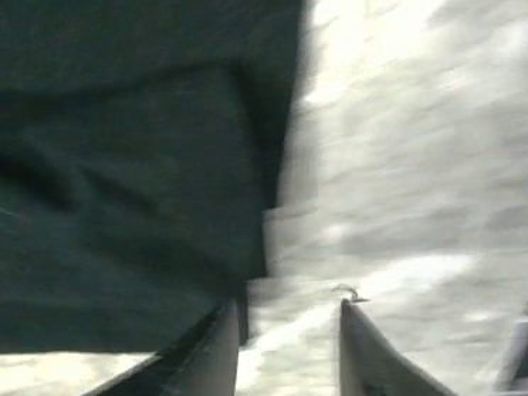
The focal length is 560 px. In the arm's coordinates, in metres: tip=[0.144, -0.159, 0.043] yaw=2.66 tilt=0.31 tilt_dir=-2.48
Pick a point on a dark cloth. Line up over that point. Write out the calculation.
Dark cloth: pixel (66, 78)
Going straight down, the gripper lands at: (277, 246)
Gap right in the picture ≈ -0.051 m
Gap up in the picture ≈ 0.057 m
Picture right, in the arm's axes = (cos(yaw), sin(yaw)) = (cos(2.66), sin(2.66)) = (-0.886, 0.463)
Picture up, in the arm's axes = (-sin(yaw), cos(yaw)) = (-0.463, -0.886)
Move = gap right × picture right + gap up × picture up = -0.051 × (-0.886, 0.463) + 0.057 × (-0.463, -0.886) = (0.019, -0.074) m
Goal = tip + move = (0.144, -0.159) + (0.019, -0.074) = (0.163, -0.233) m
Distance to move = √(0.019² + (-0.074)²) = 0.076 m
Lined up before moving (within 0.02 m)? 0.076 ≥ 0.02, so no
